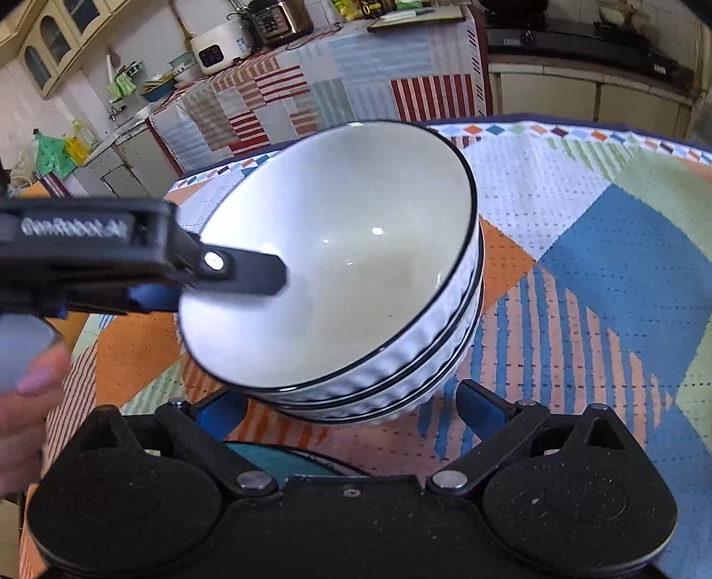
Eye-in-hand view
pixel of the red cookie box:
Not in frame
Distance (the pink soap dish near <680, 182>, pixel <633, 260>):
Not in this picture
